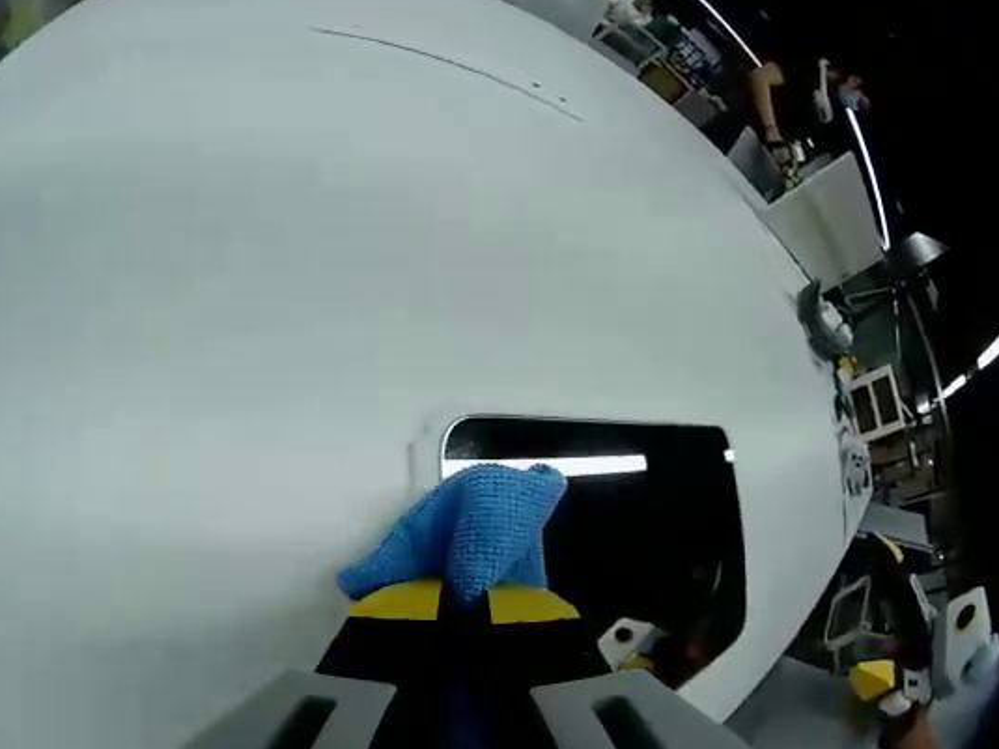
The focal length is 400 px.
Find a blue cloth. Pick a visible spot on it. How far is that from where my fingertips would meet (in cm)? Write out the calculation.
Where the fingertips would meet: pixel (445, 576), depth ≈ 12.4 cm
Blue cloth: pixel (469, 537), depth ≈ 11.3 cm
Ahead = object depth − fingertip depth = 11.3 − 12.4 = -1.1 cm
Right of the fingertips ≈ 0.7 cm
Down from the fingertips ≈ -1.7 cm
Distance = √(ahead² + right² + down²) = √((-1.1)² + 0.7² + (-1.7)²) = 2.1 cm
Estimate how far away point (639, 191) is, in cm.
32.4
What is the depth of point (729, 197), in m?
0.597
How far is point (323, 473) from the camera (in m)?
0.130
